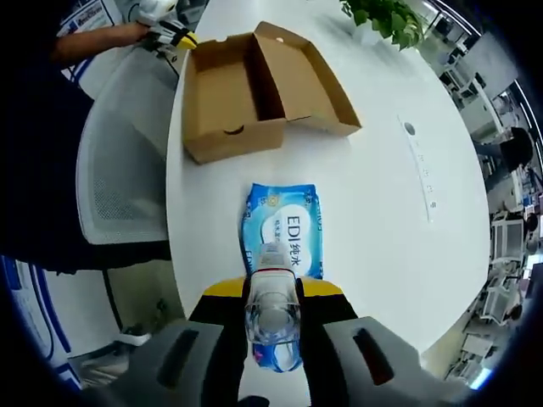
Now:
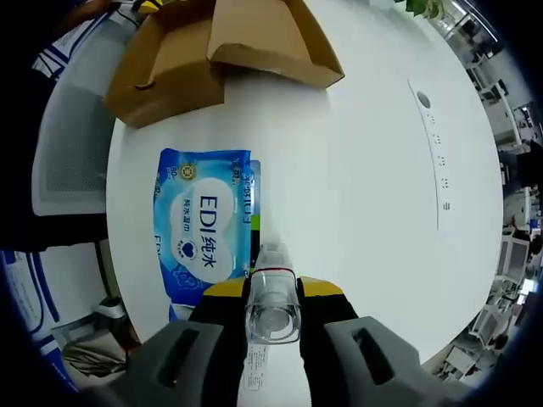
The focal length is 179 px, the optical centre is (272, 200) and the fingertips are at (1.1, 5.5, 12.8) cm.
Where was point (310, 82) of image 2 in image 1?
[339, 133]
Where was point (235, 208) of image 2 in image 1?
[311, 223]
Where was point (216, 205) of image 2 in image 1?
[299, 222]
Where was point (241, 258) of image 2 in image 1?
[318, 257]
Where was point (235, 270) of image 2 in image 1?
[311, 266]
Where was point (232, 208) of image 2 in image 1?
[309, 223]
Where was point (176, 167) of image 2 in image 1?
[265, 197]
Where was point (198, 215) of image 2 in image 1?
[287, 230]
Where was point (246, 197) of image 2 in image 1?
[318, 214]
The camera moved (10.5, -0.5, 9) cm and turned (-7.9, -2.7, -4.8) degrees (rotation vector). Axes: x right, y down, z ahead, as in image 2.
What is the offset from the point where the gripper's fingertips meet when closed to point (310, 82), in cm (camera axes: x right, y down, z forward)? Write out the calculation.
In image 1: (339, 133)
Lens distortion: too large to triangulate
Depth by eye ~ 18.1 cm
Right of the camera ~ 4.6 cm
Down from the camera ~ -14.5 cm
From the fingertips = (right, down, depth) - fingertips = (4.6, -14.5, 18.1) - (1.1, 5.5, 12.8) = (3.5, -20.0, 5.3) cm
Would closing now pinch that exact spot? no
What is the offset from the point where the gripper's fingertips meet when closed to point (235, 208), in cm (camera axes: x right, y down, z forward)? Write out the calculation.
In image 1: (311, 223)
Lens distortion: small
Corrected for the turn = (311, 223) rotated by (7.9, 2.7, 4.8) degrees = (318, 202)
Shift in x = 318 - 235 = 83 px
Pixels from centre = 318 - 272 = 46 px
Depth = (focal length * move right - pixels from centre * move ahead) / shift = (179 * 10.5 - 46 * 9) / 83 = (1879.5 - 414) / 83 = 1465.5 / 83 = 17.7 cm
Right of the camera = (x - centre x) * depth / focal length = (235 - 272) * 17.7 / 179 = -3.7 cm
Down from the camera = (y - centre y) * depth / focal length = (208 - 200) * 17.7 / 179 = 0.8 cm
From the fingertips = (right, down, depth) - fingertips = (-3.7, 0.8, 17.7) - (1.1, 5.5, 12.8) = (-4.8, -4.7, 4.9) cm
Would closing now pinch that exact spot? no
